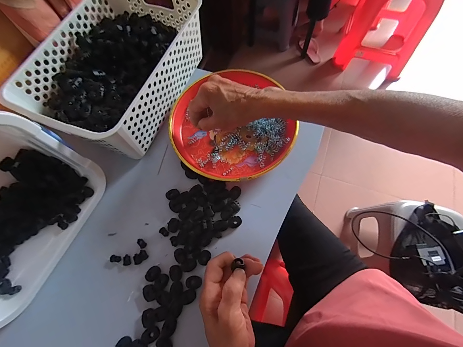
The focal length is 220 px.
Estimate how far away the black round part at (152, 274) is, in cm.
32.6
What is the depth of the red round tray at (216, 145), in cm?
39.6
